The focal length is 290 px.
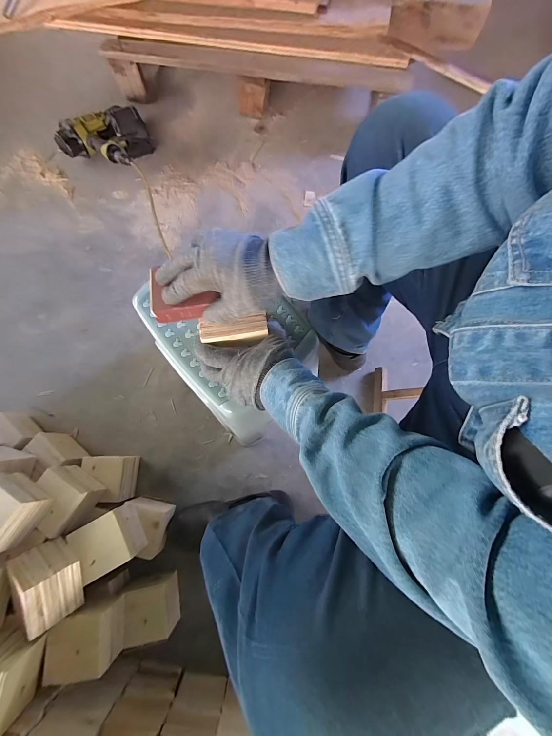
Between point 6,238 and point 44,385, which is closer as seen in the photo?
point 44,385

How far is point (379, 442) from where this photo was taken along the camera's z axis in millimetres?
271

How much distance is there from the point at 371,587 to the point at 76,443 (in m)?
0.746

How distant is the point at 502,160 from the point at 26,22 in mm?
1096

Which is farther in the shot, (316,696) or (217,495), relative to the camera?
(217,495)

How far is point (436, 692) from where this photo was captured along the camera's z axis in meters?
0.196

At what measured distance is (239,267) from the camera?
0.312 metres

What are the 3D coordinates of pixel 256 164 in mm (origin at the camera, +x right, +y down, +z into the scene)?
(-66, -685, 972)

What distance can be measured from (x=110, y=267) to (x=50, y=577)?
2.527ft

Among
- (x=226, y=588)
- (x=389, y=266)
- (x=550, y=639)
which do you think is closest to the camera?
(x=550, y=639)

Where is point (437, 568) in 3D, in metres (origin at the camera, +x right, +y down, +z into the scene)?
(0.110, 0.137, 0.197)

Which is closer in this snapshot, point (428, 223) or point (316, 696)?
point (316, 696)

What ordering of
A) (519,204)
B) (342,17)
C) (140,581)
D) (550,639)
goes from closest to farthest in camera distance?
(550,639) < (519,204) < (140,581) < (342,17)

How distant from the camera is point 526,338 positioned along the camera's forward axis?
19.7 centimetres

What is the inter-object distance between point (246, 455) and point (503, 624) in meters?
0.601

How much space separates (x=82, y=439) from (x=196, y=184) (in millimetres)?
850

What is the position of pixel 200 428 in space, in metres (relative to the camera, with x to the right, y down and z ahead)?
(-0.196, 0.155, 0.746)

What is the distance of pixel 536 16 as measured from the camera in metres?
1.057

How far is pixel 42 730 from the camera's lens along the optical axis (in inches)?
18.35

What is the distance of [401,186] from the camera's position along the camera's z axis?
27.4 cm

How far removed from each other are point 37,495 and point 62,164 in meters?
1.067

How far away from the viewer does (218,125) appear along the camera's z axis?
40.40 inches

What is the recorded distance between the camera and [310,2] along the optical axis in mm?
690
